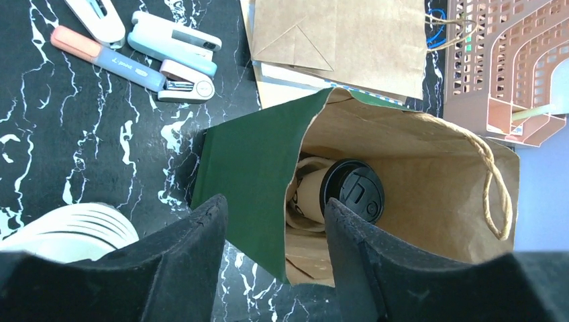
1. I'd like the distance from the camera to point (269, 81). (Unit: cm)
Estimated at 42.5 cm.
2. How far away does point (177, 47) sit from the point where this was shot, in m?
0.344 m from the camera.
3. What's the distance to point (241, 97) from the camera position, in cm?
The depth is 41.1 cm.
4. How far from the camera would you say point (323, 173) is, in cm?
34.5 cm from the camera.
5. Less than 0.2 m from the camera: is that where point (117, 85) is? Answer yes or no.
No.
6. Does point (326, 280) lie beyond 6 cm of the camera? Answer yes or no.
Yes.
